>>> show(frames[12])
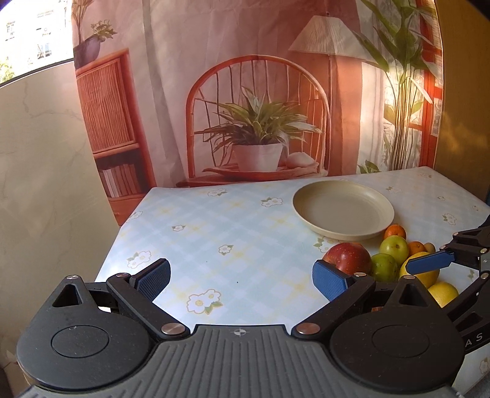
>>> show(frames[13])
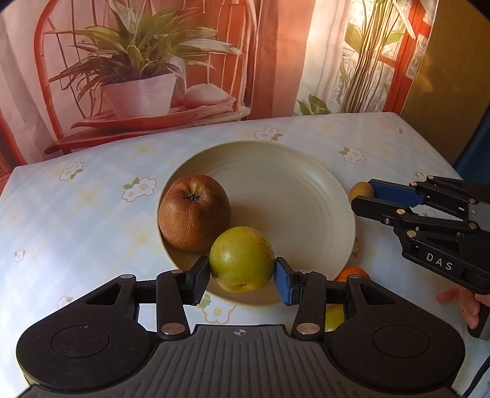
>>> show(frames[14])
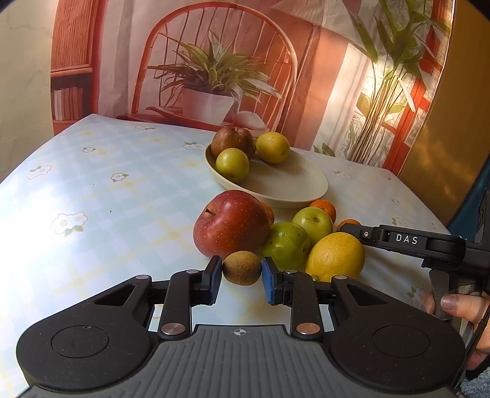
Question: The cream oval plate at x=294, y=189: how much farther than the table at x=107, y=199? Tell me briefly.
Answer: 10.0 cm, approximately.

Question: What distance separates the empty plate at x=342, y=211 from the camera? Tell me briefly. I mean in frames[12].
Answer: Depth: 40.3 cm.

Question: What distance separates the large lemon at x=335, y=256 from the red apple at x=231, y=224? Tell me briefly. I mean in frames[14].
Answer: Around 9.7 cm.

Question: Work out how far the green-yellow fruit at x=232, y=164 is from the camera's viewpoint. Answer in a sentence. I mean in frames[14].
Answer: The green-yellow fruit at x=232, y=164 sits about 29.6 cm away.

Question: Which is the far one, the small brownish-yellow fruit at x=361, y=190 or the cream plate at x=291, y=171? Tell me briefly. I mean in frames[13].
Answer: Farther: the cream plate

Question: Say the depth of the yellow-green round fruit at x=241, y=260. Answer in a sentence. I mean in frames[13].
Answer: I'd say 13.0 cm.

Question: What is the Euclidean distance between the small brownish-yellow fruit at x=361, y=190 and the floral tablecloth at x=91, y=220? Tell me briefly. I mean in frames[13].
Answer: Roughly 28.4 cm.

